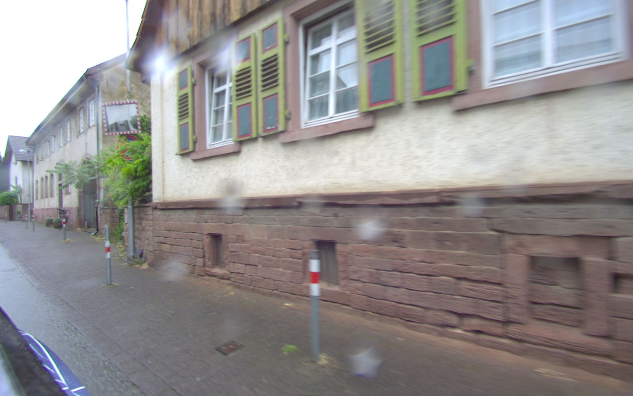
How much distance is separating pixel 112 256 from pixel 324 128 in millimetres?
7953

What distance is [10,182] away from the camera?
137ft

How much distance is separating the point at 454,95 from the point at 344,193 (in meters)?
1.50

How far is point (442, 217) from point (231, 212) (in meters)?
3.15

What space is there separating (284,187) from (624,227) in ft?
10.9

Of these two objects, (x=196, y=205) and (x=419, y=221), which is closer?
(x=419, y=221)

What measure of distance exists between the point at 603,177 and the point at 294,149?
10.0ft

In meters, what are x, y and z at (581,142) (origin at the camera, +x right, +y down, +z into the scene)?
(2.02, -0.40, 2.46)

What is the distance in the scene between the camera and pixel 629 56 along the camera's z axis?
2.29 m

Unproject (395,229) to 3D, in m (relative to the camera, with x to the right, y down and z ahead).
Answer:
(0.85, 0.32, 3.34)

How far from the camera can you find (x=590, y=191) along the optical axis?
2391 millimetres

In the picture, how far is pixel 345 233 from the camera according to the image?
375cm

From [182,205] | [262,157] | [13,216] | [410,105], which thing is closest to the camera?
[410,105]

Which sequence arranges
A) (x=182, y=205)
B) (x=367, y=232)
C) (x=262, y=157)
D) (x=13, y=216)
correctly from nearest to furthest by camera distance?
(x=367, y=232)
(x=262, y=157)
(x=182, y=205)
(x=13, y=216)

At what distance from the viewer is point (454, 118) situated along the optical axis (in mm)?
3028

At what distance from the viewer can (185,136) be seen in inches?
235

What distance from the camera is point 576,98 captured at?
2.48 metres

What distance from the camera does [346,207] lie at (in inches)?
147

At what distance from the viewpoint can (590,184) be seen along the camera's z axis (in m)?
2.40

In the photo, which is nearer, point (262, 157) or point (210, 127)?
point (262, 157)

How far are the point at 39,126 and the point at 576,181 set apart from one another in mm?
30454

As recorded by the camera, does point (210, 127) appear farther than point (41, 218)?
No

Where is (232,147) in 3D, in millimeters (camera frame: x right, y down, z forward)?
(-1206, -738, 5052)
